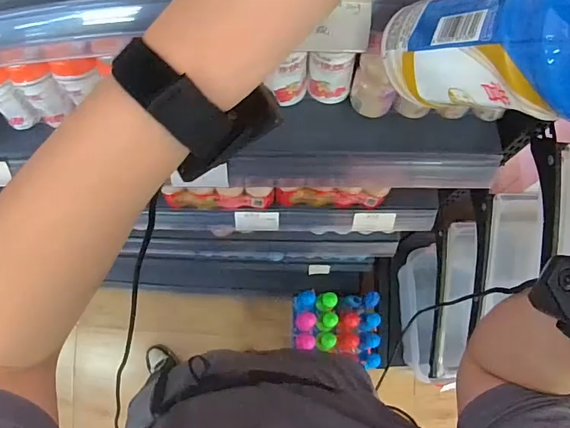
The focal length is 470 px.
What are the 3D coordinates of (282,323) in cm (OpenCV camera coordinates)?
(-0.8, 37.1, 156.0)

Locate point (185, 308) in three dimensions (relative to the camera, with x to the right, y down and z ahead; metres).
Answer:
(-0.357, 0.343, 1.649)

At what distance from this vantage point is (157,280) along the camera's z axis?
144.7 cm

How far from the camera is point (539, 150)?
0.544m

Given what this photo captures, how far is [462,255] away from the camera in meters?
0.909

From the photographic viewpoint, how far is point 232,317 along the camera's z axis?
1.620 m

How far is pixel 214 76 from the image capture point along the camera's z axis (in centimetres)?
19.2

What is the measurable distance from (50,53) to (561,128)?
592 mm

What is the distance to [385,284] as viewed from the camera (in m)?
1.354

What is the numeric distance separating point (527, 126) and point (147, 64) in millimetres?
535

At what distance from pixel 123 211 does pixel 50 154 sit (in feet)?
0.150

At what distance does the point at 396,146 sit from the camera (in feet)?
2.001

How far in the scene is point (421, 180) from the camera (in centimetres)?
69.5

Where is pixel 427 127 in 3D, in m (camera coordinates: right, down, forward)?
(0.184, -0.109, 0.575)

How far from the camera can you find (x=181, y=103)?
0.189m
